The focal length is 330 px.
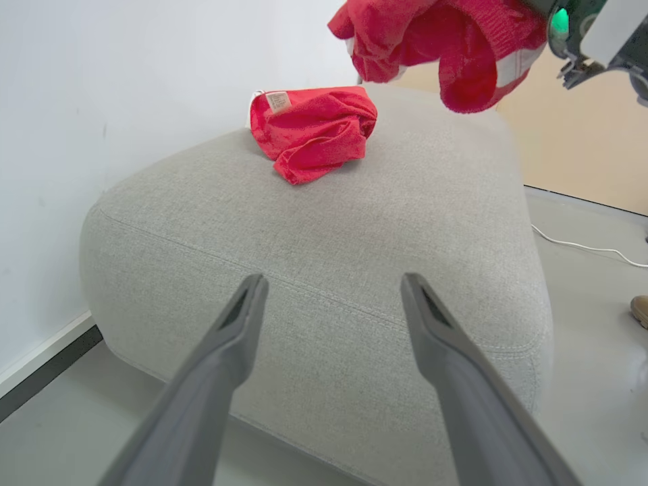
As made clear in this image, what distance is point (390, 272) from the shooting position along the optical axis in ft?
1.023

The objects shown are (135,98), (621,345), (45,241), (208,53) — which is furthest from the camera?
(621,345)

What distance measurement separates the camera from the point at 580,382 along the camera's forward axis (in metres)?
0.651

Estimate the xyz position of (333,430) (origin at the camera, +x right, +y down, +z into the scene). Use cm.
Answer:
(1.0, 19.8, 33.5)

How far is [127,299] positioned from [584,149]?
1.750 m

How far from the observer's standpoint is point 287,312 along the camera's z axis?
0.306m

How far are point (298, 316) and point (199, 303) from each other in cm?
10.7

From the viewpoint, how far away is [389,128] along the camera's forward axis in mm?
582

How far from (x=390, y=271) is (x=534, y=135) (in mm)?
1516

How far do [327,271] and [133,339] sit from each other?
277mm

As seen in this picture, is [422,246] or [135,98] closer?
[422,246]

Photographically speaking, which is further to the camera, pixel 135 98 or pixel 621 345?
pixel 621 345

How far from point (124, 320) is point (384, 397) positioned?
0.315 m

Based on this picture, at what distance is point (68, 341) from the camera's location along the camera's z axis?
21.06 inches

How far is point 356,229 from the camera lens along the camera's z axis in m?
0.347

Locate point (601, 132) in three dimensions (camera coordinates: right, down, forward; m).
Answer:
(1.147, -0.459, 1.338)

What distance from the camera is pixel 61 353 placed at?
530 millimetres

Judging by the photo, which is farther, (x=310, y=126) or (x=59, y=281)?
(x=59, y=281)

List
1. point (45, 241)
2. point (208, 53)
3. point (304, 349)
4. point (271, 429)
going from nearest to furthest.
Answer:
point (304, 349) < point (271, 429) < point (45, 241) < point (208, 53)

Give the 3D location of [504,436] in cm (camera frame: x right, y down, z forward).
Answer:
(3.2, 3.5, 5.6)

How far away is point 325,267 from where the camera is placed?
0.315 m

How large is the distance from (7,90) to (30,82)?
0.029 metres

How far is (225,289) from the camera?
0.323 metres
